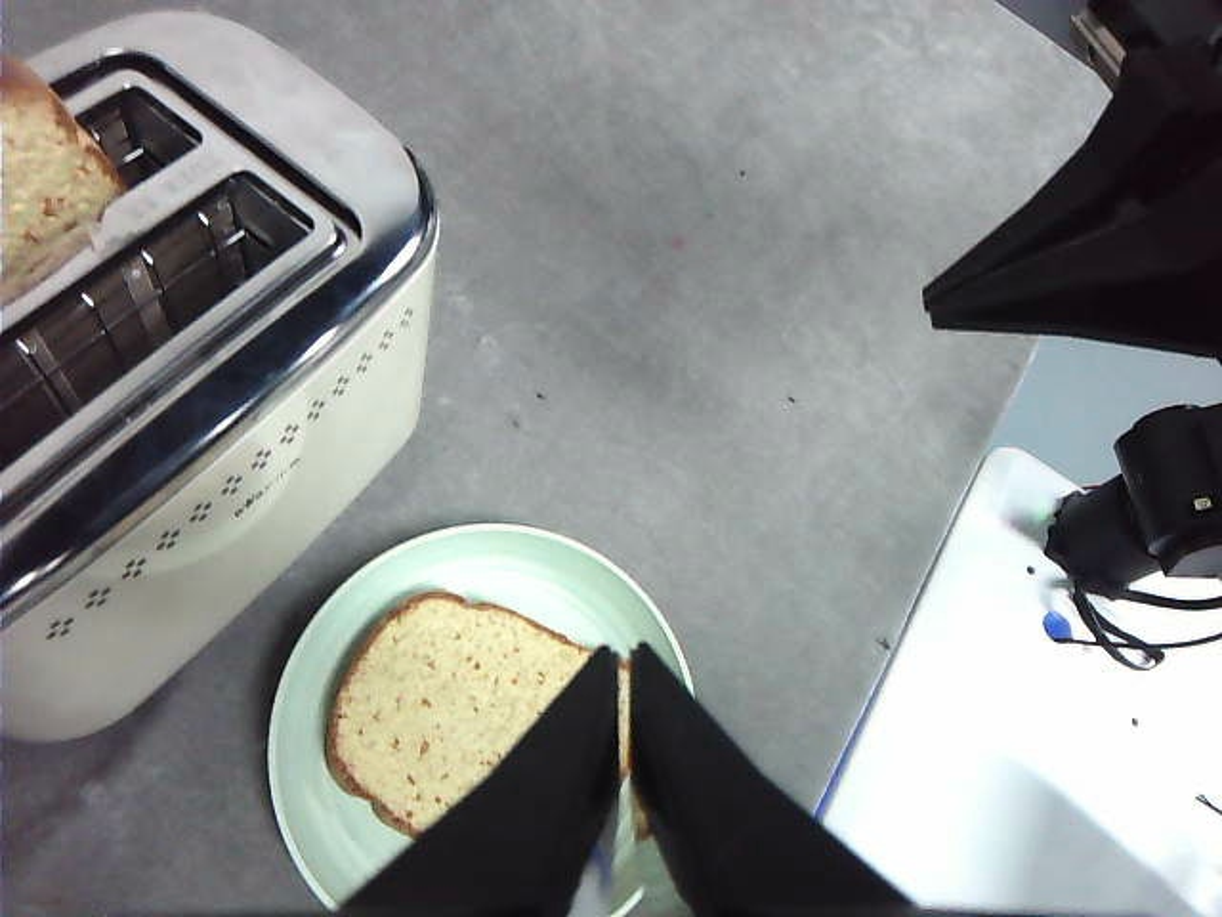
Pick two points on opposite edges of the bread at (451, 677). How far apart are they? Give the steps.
Actual size ≈ 11.2 cm
Edges: (353, 793), (509, 610)
Apparent size = √((509 − 353)² + (793 − 610)²) = 240 px
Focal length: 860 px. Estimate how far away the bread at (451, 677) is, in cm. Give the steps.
Distance = focal length × actual size ÷ apparent size = 860 × 11.2 ÷ 240 = 40.1 cm
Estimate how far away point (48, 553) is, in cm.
24.9
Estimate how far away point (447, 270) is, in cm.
54.3
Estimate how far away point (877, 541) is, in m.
0.54
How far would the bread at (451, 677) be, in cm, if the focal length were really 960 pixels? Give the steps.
Distance = focal length × actual size ÷ apparent size = 960 × 11.2 ÷ 240 = 44.8 cm
